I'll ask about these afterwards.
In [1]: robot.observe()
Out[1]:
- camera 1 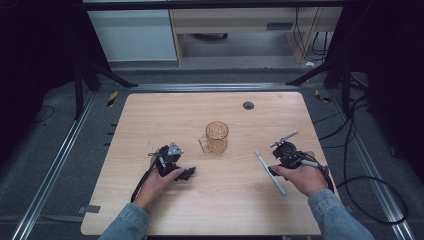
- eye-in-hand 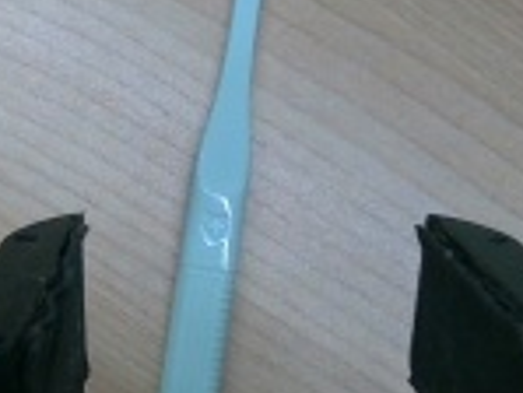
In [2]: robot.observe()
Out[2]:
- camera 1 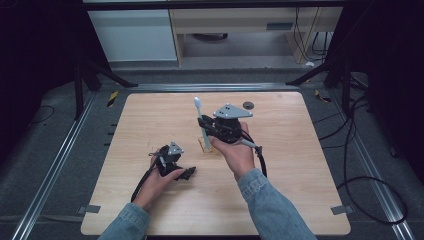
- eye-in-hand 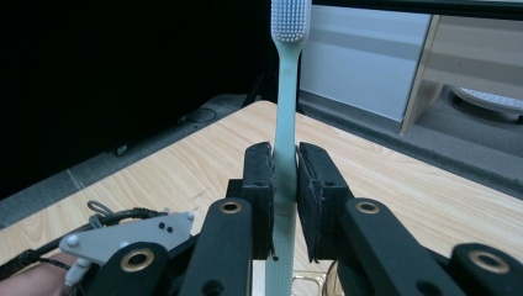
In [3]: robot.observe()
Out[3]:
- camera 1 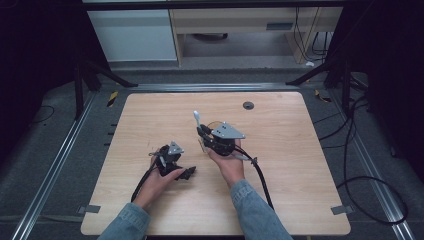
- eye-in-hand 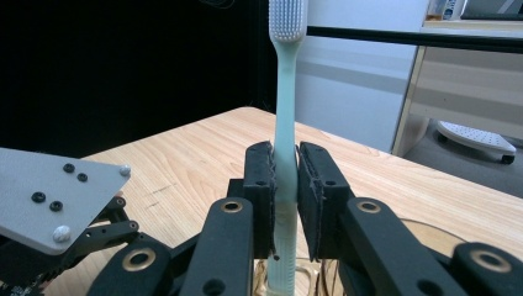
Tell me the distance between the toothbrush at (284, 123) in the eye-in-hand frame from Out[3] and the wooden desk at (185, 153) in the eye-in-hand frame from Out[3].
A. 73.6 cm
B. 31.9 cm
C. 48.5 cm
B.
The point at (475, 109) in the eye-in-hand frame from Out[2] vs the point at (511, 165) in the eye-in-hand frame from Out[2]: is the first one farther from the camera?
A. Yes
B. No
A.
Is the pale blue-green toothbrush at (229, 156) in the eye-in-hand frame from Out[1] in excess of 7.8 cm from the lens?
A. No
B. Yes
B.
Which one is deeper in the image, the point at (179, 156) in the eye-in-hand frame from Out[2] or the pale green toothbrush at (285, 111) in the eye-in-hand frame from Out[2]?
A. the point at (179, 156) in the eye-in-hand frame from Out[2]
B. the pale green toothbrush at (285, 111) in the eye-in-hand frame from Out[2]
A.
